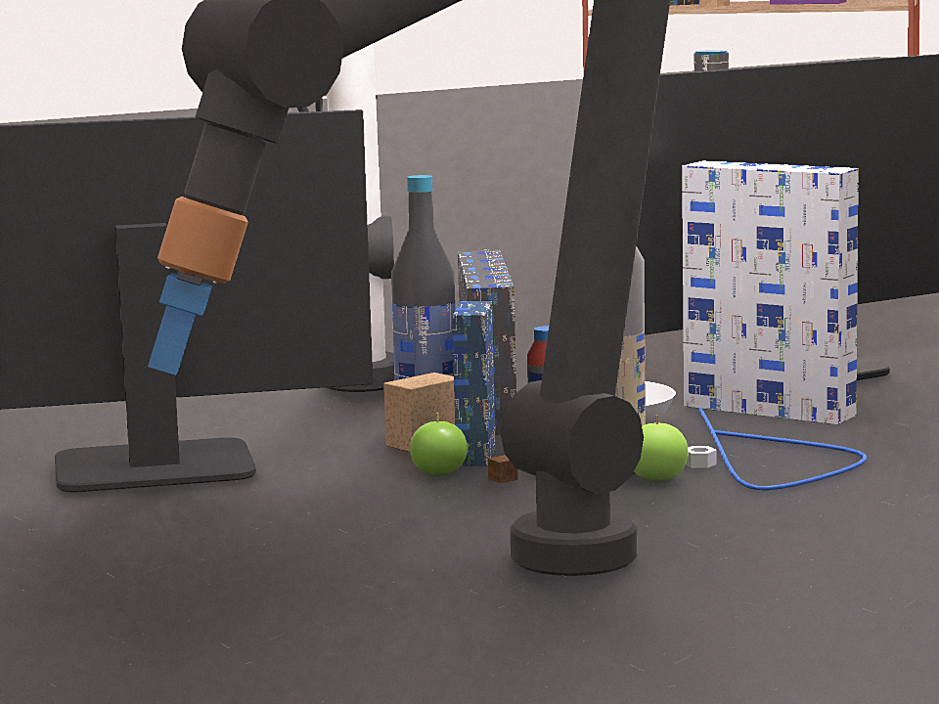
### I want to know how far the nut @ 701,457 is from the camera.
around 2.42 m

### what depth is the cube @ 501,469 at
around 2.38 m

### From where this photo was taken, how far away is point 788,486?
around 2.33 m

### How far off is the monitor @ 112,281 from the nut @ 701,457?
around 0.68 m

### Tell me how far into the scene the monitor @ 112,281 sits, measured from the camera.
around 2.44 m

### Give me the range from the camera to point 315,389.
around 2.88 m

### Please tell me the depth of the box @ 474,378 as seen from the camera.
around 2.44 m

